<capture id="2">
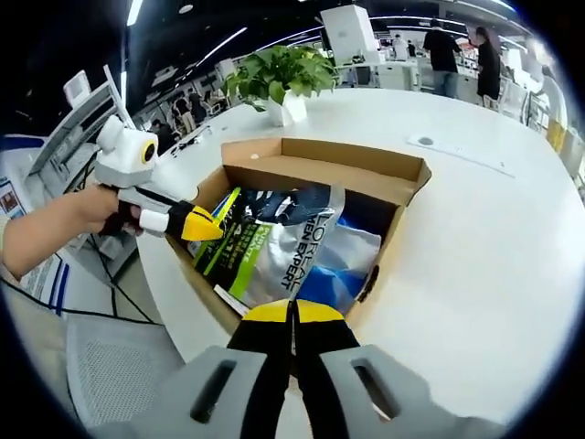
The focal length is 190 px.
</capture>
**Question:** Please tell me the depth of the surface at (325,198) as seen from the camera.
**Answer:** about 0.162m

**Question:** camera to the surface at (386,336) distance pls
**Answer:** about 0.149m

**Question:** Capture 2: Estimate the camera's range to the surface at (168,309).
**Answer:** about 0.242m

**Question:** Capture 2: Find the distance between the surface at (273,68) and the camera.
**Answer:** about 0.450m

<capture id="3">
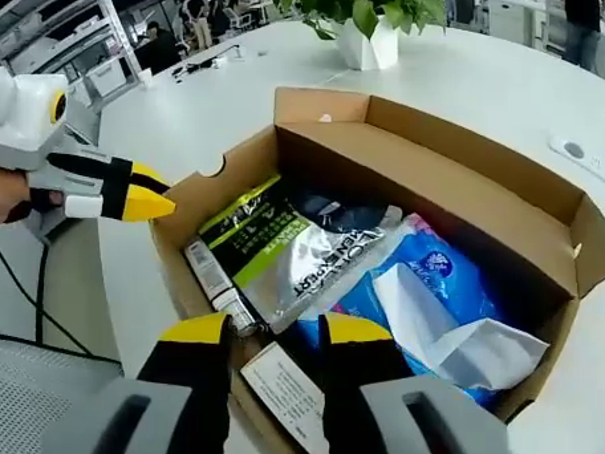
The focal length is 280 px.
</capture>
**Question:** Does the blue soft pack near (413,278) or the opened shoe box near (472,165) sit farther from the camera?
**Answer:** the opened shoe box

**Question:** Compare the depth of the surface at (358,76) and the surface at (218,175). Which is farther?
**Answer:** the surface at (358,76)

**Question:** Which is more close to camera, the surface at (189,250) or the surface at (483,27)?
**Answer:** the surface at (189,250)

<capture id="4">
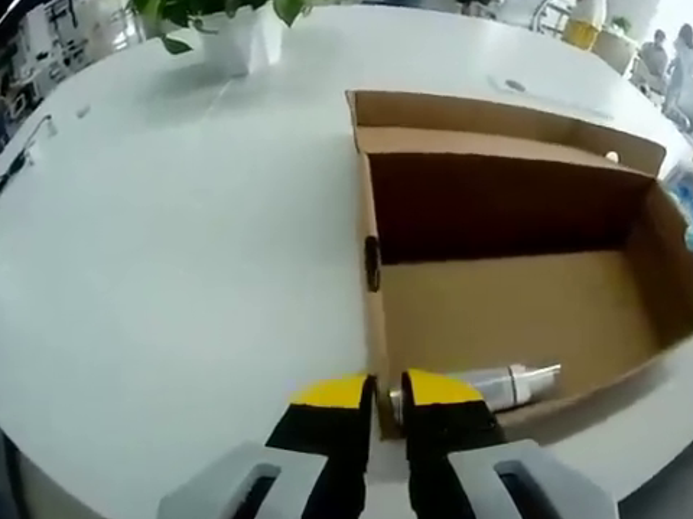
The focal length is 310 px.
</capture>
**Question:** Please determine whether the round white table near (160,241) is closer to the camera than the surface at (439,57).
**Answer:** yes

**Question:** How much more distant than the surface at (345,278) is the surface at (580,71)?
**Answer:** about 0.291m

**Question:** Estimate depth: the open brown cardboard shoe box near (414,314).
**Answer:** about 0.211m

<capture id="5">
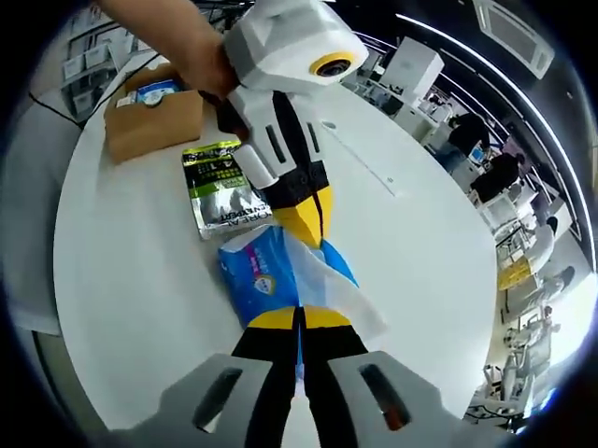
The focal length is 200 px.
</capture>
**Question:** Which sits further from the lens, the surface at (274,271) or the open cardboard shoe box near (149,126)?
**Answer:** the open cardboard shoe box near (149,126)

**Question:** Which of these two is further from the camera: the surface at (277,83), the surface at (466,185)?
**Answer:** the surface at (466,185)

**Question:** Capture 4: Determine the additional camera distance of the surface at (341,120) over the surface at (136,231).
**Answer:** about 0.079m

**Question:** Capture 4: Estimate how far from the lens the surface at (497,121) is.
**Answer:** about 0.297m

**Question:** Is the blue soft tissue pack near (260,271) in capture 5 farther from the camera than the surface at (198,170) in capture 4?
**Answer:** no

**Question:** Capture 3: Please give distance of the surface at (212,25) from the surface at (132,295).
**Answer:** about 5.831m

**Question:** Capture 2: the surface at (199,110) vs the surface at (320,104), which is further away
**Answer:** the surface at (199,110)

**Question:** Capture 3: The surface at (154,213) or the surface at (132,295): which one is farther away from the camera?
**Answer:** the surface at (132,295)

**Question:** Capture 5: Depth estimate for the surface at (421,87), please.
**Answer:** about 3.516m

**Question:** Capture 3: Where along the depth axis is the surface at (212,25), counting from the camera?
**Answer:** about 4.233m

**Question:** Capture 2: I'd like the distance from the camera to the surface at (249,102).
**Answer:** about 0.658m

